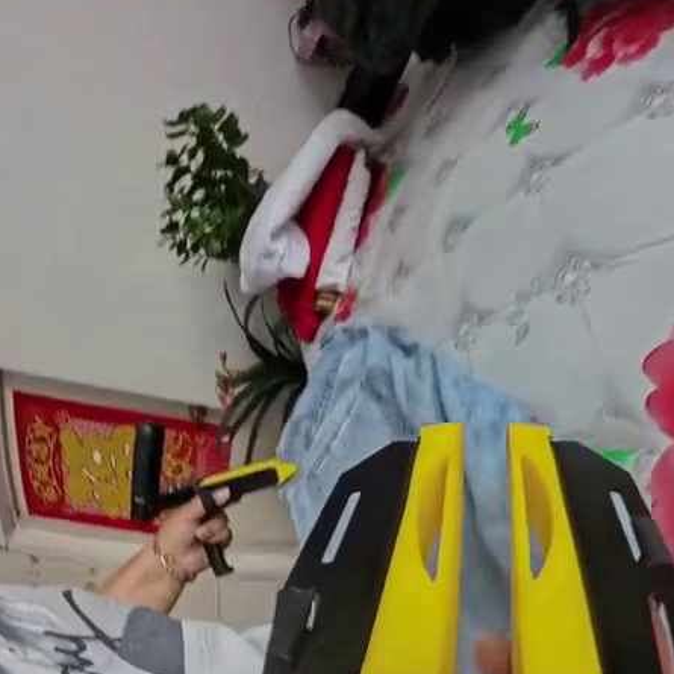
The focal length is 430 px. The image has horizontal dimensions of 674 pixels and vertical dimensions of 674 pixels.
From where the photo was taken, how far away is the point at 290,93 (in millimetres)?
1814

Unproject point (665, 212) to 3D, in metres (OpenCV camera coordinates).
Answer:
(0.242, -0.112, 0.263)

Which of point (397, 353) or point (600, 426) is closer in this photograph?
point (600, 426)

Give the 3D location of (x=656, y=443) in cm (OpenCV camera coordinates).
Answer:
(20.1, 6.0, 21.3)

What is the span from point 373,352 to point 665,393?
1.191ft

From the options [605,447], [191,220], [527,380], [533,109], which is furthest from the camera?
[191,220]

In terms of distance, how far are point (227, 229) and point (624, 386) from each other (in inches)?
54.74

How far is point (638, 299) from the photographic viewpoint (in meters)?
0.265

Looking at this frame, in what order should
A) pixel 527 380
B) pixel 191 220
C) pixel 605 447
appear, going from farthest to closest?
pixel 191 220
pixel 527 380
pixel 605 447

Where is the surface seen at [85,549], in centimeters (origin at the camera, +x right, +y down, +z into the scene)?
(-196.7, 140.1, 270.9)

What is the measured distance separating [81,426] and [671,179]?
10.065 feet

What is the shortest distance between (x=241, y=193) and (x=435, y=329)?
114.0 cm

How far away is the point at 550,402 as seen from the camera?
0.317 metres

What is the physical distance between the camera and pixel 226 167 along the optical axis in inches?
57.21

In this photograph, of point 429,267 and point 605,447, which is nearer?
point 605,447

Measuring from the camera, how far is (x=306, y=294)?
1107mm

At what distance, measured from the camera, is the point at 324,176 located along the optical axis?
104.9cm

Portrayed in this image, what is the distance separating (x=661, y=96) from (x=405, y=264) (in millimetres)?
478

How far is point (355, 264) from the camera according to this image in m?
1.030

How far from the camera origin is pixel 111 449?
2.645 meters

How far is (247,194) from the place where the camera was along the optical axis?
147.5cm

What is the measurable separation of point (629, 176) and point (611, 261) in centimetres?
8.8

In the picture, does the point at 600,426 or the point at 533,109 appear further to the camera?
the point at 533,109
